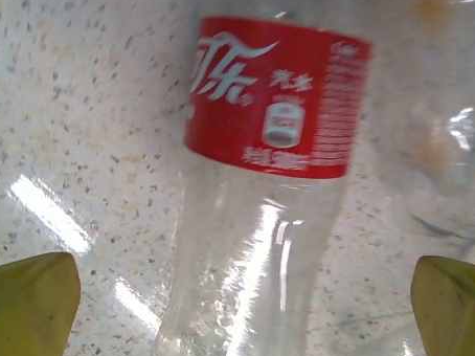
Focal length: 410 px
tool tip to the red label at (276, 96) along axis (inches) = 1.8
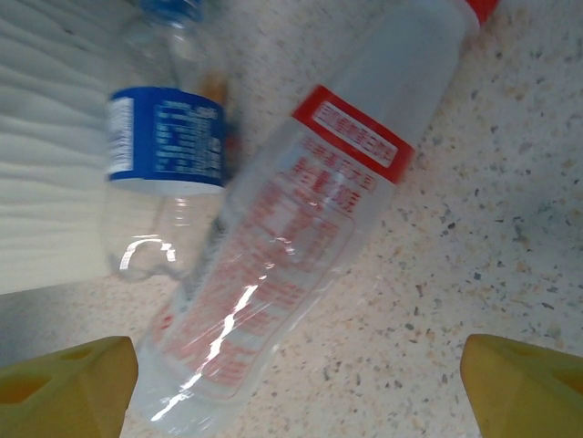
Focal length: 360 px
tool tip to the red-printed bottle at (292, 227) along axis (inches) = 1.4
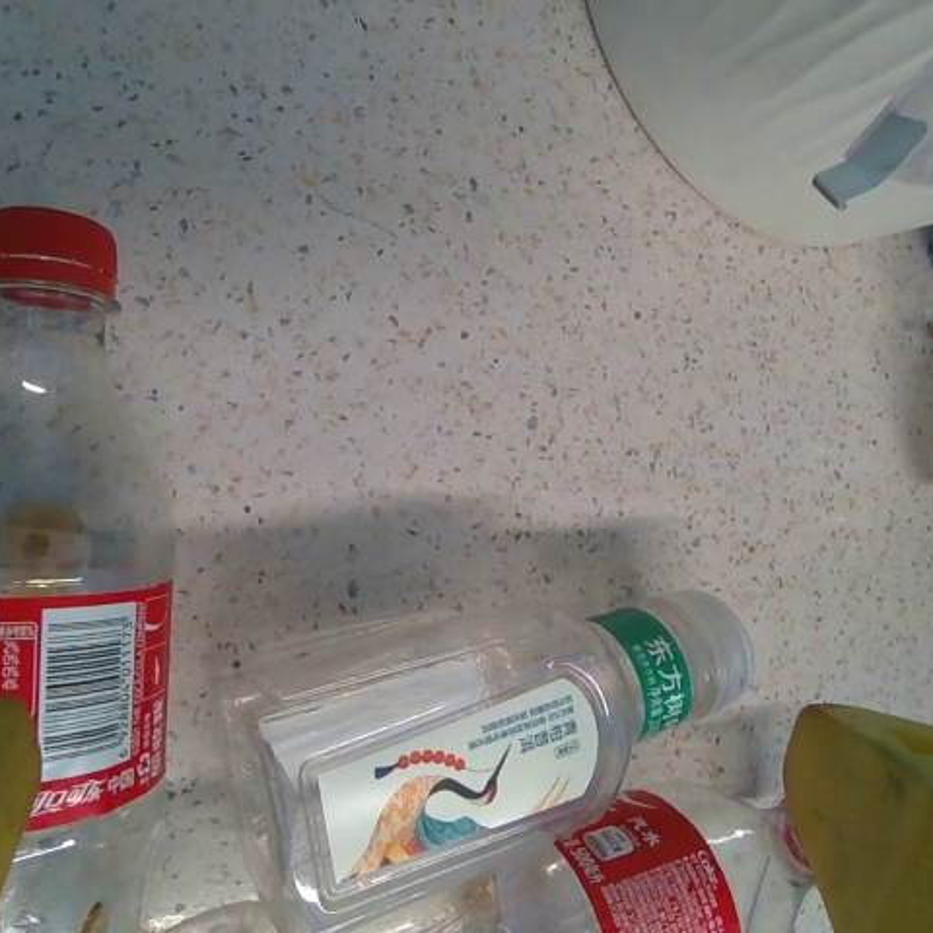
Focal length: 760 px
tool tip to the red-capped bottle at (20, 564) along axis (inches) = 2.2
